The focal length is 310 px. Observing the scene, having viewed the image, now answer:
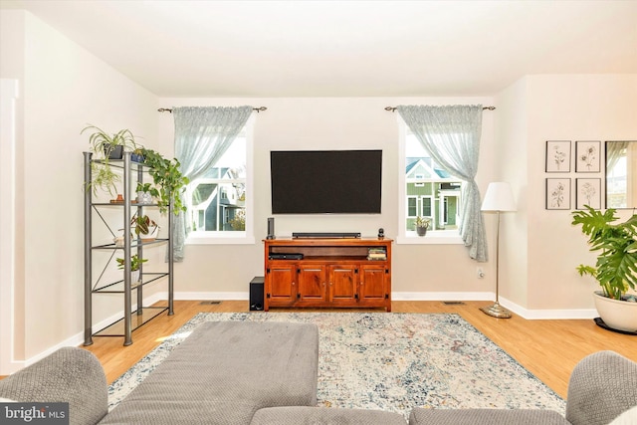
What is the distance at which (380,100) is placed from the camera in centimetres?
416

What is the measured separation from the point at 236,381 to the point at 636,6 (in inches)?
144

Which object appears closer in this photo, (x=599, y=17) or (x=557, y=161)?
(x=599, y=17)

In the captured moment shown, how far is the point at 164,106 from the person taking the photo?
13.8ft

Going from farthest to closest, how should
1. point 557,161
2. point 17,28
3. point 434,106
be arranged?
point 434,106
point 557,161
point 17,28

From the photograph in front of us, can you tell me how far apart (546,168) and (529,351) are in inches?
79.3

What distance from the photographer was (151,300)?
404cm

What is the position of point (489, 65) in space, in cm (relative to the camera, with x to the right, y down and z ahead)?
(178, -154, 326)

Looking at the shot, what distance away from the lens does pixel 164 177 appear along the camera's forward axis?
332 centimetres

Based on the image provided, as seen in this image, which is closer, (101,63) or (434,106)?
(101,63)

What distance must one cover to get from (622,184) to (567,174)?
580 millimetres

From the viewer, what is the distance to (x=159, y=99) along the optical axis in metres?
4.20

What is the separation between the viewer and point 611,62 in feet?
10.5

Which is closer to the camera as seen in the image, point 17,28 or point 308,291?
point 17,28

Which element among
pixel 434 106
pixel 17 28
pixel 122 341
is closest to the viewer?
pixel 17 28

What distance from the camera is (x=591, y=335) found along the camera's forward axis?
118 inches

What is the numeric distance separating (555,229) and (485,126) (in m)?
1.56

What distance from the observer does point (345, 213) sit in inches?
161

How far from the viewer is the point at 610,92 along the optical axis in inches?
137

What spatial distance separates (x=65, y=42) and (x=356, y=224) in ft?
11.5

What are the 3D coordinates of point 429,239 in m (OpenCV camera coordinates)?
(1.48, 0.36, 4.17)

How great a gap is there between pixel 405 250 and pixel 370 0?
9.58 ft

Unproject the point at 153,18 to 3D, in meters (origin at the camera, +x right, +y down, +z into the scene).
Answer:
(-1.29, -1.52, 2.45)
